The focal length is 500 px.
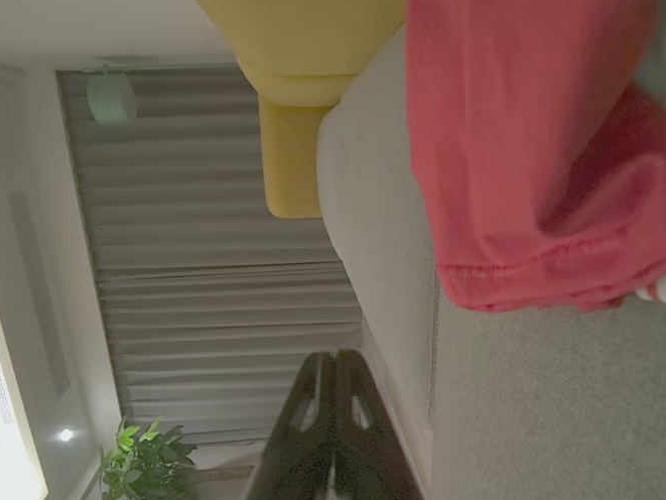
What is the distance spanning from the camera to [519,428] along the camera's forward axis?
23.3cm

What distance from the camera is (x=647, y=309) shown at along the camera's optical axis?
15.6cm

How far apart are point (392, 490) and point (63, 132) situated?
12.987 ft

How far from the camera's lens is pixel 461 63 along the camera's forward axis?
182 millimetres

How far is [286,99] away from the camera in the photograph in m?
2.255

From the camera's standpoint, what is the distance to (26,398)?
323.0 centimetres

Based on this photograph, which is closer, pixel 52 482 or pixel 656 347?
pixel 656 347

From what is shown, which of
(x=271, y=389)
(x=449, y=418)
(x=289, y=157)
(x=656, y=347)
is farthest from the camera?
(x=271, y=389)

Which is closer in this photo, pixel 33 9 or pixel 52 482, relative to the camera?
pixel 33 9

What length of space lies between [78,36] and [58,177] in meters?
1.420

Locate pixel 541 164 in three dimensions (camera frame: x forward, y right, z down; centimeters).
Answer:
(12.5, 5.1, -2.0)

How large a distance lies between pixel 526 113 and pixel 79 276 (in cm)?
406.0

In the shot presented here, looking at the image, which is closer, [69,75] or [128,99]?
[128,99]

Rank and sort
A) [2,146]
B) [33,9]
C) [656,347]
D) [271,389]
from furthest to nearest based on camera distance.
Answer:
1. [271,389]
2. [2,146]
3. [33,9]
4. [656,347]

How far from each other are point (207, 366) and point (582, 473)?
4.049 metres

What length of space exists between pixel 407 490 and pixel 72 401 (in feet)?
14.697

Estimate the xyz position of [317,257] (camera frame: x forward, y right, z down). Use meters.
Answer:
(3.852, -0.116, 0.064)

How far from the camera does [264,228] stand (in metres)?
3.778

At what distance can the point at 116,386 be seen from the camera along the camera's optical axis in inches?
154.70

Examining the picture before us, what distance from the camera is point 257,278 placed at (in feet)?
12.626

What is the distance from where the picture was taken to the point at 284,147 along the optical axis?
2.797 meters

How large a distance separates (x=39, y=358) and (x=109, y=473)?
96.1cm

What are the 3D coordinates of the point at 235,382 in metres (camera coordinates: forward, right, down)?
(4.027, -0.818, 1.103)
